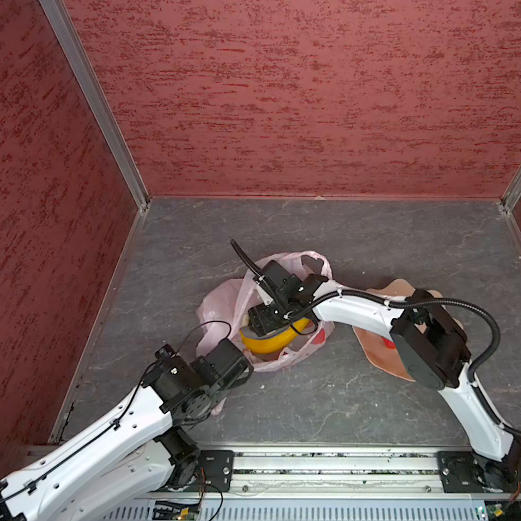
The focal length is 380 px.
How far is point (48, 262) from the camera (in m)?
0.83
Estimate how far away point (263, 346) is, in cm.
90.3
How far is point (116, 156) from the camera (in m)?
1.11
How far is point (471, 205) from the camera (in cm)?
123.2
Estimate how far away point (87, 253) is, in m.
0.98
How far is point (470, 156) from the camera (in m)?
1.14
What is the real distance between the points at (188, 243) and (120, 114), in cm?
39.2
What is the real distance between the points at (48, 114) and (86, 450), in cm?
70.0
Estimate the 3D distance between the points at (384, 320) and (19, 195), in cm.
72.6
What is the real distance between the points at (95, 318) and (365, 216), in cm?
81.3
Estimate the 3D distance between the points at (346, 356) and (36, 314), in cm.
67.3
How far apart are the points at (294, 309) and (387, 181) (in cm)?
64.7
